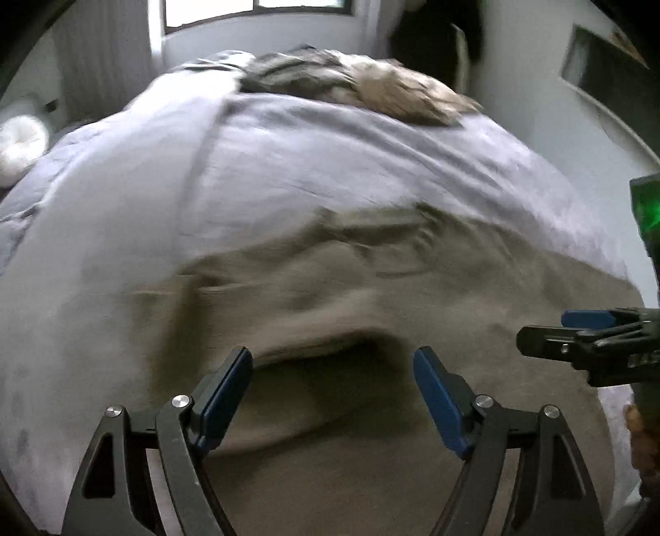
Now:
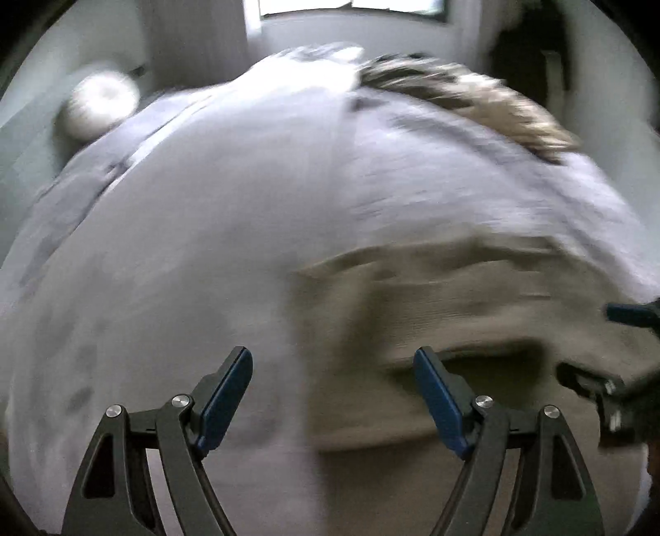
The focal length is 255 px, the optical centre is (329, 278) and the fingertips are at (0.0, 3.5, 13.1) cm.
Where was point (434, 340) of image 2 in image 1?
[252, 345]
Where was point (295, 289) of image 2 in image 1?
[136, 311]
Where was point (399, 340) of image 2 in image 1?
[218, 349]
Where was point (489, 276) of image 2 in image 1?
[325, 264]
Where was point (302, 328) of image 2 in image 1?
[142, 348]
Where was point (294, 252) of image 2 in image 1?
[140, 275]
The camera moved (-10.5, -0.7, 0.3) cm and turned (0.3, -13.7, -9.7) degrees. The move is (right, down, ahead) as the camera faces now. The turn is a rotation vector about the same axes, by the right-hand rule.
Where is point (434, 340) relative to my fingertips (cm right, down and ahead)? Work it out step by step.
Same point in image 1: (252, 345)
Lens distortion: too large to triangulate
Depth ≈ 19.9 cm
Right of the camera ≈ 8.9 cm
Down from the camera ≈ 5.3 cm
From the fingertips = (right, down, depth) - fingertips = (8.9, 5.3, 19.9) - (0.0, 3.5, 13.1) = (8.9, 1.8, 6.8) cm
If I closed now, would that point be between the fingertips? no
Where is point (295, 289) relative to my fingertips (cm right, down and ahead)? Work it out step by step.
Same point in image 1: (136, 311)
Lens distortion: too large to triangulate
Depth ≈ 22.8 cm
Right of the camera = (x - centre x) · depth / focal length = (295 - 329) · 22.8 / 255 = -3.0 cm
Down from the camera = (y - centre y) · depth / focal length = (289 - 278) · 22.8 / 255 = 1.0 cm
From the fingertips = (right, down, depth) - fingertips = (-3.0, 1.0, 22.8) - (0.0, 3.5, 13.1) = (-3.0, -2.5, 9.7) cm
If I closed now, would that point be between the fingertips? no
